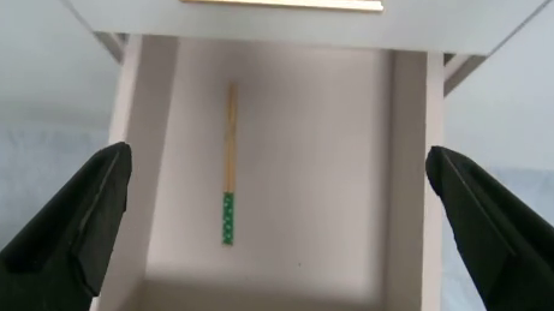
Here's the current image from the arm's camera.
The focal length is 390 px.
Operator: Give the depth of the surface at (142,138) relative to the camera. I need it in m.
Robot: 0.489
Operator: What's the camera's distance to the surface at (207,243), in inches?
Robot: 20.8
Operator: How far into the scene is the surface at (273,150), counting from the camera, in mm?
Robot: 561
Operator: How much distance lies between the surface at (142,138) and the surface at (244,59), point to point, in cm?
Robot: 19.0
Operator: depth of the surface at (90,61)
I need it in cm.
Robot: 44.3
